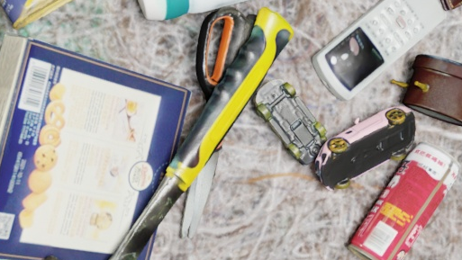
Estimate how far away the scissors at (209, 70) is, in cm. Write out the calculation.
Edges: (238, 10), (180, 236)
True size parallel to the image plane ≈ 22.7 cm
Size in the image = √((238 - 180)² + (236 - 10)²) = 233 px
Focal length ≈ 830 px
Depth = focal length · true size / size in the image = 830 · 22.7 / 233 = 80.9 cm
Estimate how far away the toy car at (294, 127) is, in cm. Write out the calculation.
Edges: (262, 84), (318, 152)
True size parallel to the image plane ≈ 8.6 cm
Size in the image = √((318 - 262)² + (152 - 84)²) = 88 px
Depth = focal length · true size / size in the image = 830 · 8.6 / 88 = 81.1 cm
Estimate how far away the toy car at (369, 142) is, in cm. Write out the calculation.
Edges: (314, 173), (415, 120)
True size parallel to the image plane ≈ 11.4 cm
Size in the image = √((415 - 314)² + (173 - 120)²) = 114 px
Depth = focal length · true size / size in the image = 830 · 11.4 / 114 = 83.0 cm
